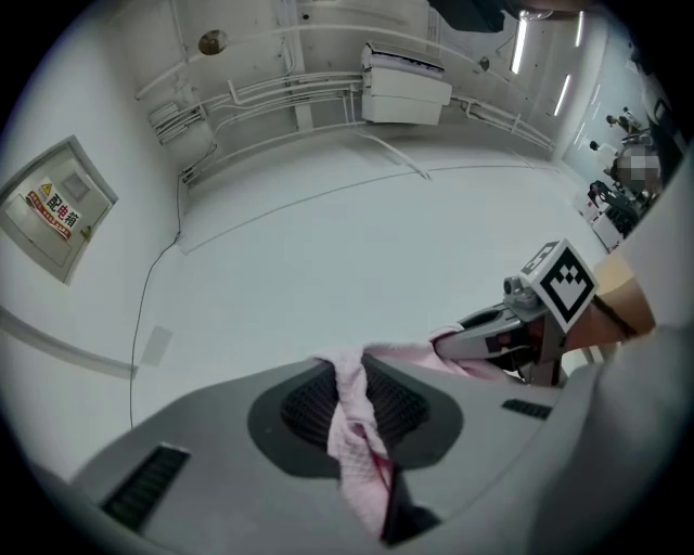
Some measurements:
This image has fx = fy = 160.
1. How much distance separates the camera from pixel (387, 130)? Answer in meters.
Pixel (387, 130) appears at a camera distance of 1.466 meters.
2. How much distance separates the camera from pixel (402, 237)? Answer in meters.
Pixel (402, 237) appears at a camera distance of 0.696 meters.
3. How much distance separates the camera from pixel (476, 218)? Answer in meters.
Pixel (476, 218) appears at a camera distance of 0.756 meters.
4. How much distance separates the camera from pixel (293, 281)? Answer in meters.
Pixel (293, 281) appears at a camera distance of 0.611 meters.
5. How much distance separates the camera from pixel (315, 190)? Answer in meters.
Pixel (315, 190) appears at a camera distance of 0.923 meters.
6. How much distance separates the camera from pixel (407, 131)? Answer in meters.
Pixel (407, 131) appears at a camera distance of 1.527 meters.
